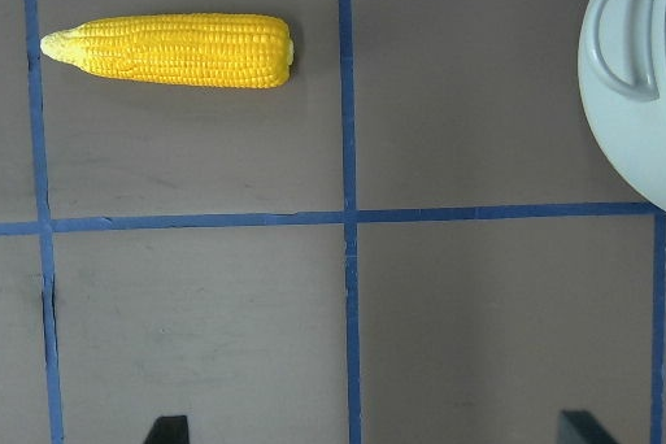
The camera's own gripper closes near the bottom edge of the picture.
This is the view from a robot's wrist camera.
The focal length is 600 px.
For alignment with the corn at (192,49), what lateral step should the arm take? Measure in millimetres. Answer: Left by 102mm
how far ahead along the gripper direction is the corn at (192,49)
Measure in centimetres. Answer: 27.2cm
